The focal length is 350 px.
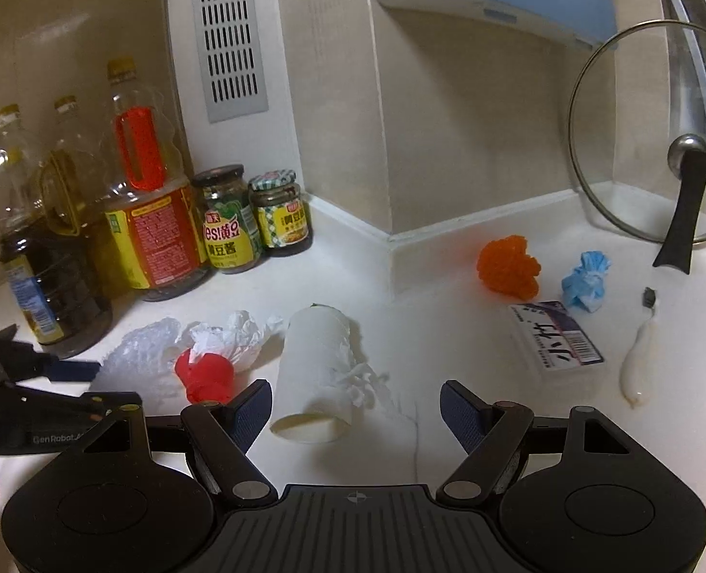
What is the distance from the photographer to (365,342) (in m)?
0.29

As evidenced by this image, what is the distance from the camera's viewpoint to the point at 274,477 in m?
0.18

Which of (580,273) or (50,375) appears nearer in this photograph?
(50,375)

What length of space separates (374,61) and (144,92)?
0.825ft

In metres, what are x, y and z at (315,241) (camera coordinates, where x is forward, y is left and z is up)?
(0.467, 0.049, 0.058)

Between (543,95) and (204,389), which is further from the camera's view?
(543,95)

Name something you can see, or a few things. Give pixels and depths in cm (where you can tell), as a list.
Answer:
- orange scrubber (509, 266): 30.3 cm
- blue wad (585, 279): 27.7 cm
- glass lid (656, 140)
- paper cup (316, 371): 22.1 cm
- small clear box (555, 343)
- white toothbrush (638, 351): 21.9 cm

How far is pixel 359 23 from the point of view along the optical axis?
0.786 feet

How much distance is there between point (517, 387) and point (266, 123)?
42.3 centimetres

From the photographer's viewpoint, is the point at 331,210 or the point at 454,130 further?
the point at 331,210

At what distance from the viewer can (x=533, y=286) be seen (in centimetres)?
29.3

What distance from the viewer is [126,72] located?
29.1 cm

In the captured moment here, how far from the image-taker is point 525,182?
0.37 meters

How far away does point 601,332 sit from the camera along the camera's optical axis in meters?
0.26

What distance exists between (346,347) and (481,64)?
0.29 m

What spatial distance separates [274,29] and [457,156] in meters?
0.30

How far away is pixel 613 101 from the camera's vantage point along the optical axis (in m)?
0.41

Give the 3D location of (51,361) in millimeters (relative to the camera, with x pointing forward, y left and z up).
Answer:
(194, 225, -54)
